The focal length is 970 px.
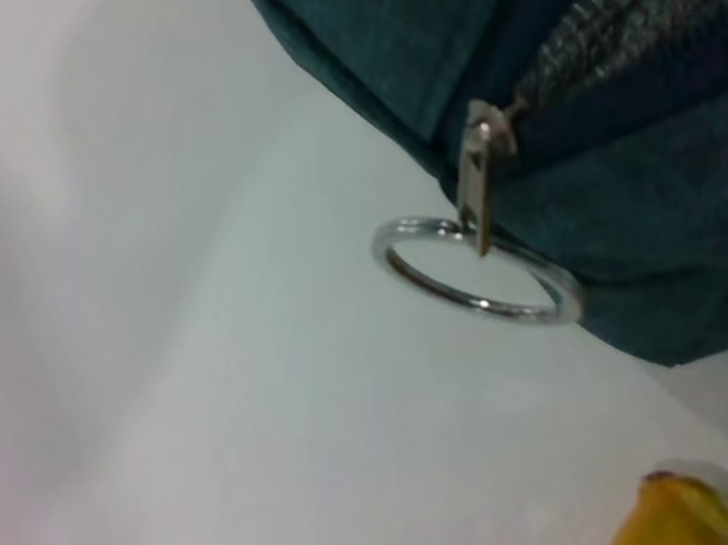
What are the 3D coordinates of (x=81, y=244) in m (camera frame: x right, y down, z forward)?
(-0.078, -0.008, 0.276)

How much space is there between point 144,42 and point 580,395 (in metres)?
0.162

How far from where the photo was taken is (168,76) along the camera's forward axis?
0.931 feet

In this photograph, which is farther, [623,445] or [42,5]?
[42,5]

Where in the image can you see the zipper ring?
(478, 271)

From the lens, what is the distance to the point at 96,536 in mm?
249

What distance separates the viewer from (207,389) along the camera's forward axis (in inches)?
9.95

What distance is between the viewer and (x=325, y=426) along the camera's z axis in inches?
9.50

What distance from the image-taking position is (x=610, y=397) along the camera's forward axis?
0.225 metres

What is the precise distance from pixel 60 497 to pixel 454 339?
109 mm

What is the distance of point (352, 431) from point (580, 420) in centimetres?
5.5

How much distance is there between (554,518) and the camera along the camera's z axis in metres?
0.221

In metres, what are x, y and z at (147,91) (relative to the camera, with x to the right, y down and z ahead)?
(-0.062, -0.052, 0.284)

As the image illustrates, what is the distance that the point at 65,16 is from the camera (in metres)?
0.301

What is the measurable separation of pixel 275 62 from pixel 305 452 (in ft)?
0.360

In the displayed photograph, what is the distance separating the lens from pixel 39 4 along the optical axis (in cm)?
30.4
